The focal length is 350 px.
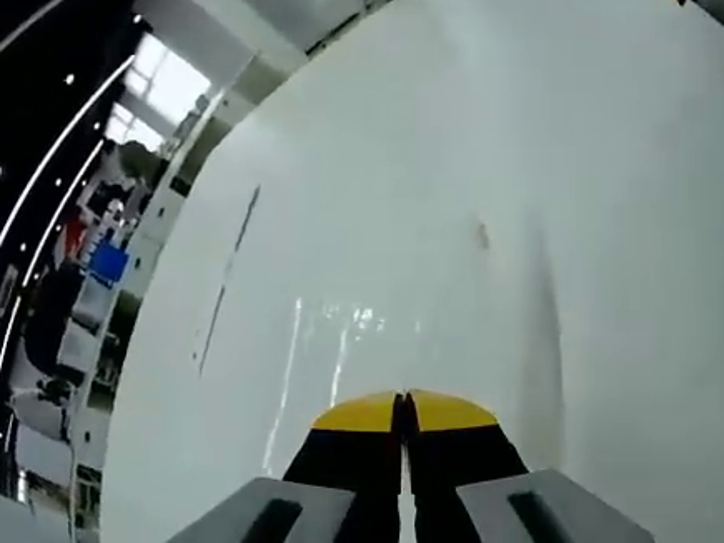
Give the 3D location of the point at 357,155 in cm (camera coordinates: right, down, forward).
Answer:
(-0.6, -11.8, 34.9)

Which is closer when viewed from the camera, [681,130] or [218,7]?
[681,130]

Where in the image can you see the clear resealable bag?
(428, 303)

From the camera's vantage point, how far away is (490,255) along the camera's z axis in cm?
19.0

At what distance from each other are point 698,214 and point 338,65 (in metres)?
0.622

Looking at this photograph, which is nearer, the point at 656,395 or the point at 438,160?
the point at 656,395

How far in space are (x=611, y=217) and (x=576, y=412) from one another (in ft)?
0.318

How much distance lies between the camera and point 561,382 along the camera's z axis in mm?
134

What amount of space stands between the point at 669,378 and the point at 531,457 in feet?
0.225

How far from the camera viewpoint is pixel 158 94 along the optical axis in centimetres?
471.4

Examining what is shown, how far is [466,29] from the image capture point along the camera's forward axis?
0.321 metres

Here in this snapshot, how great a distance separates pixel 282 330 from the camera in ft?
0.999

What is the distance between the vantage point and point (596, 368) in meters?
0.124

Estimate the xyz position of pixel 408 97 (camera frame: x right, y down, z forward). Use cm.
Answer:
(4.6, -18.0, 33.3)

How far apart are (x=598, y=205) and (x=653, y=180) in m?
0.035

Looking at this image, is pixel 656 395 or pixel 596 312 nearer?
pixel 656 395

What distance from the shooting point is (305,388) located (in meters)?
0.251

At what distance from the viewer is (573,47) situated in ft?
0.655
